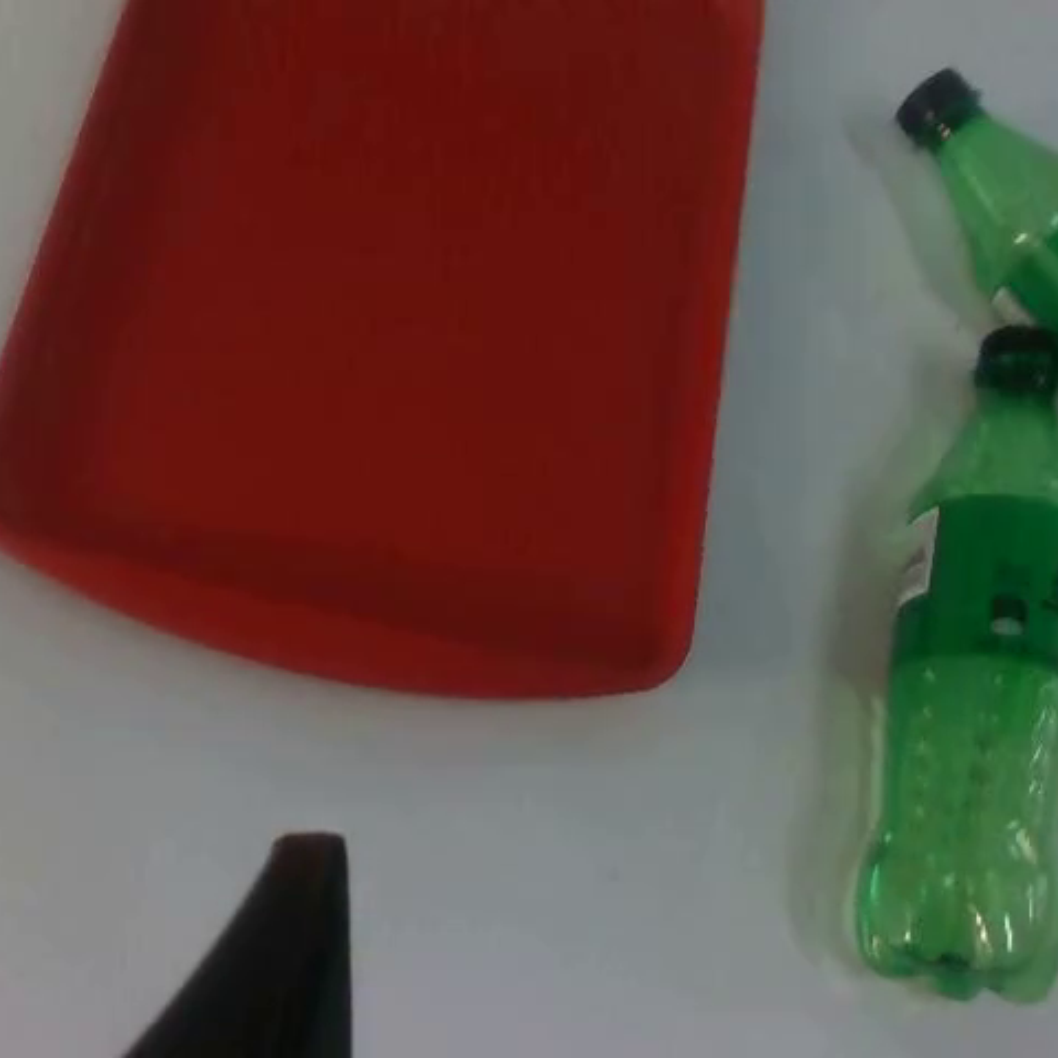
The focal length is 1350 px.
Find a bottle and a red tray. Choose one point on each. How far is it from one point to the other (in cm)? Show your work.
Bottle: at (962, 887), depth: about 42.0 cm
Red tray: at (355, 395), depth: about 49.8 cm
Difference in the image plane: about 24.8 cm
Depth difference = 49.8 - 42.0 = 7.8 cm
Total distance = sqrt(difference in the image plane^2 + depth difference^2) = sqrt(24.8^2 + 7.8^2) = 26.0 cm
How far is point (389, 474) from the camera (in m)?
0.488
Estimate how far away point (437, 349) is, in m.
0.511
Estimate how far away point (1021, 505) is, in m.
0.462
